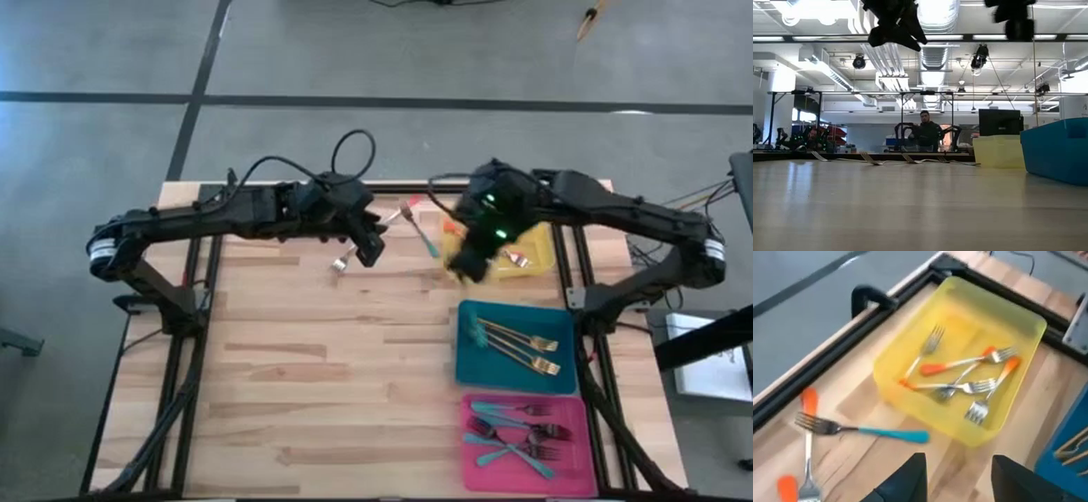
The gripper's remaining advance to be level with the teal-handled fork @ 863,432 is 26.8 cm.
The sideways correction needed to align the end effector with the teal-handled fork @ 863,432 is 10.5 cm to the left.
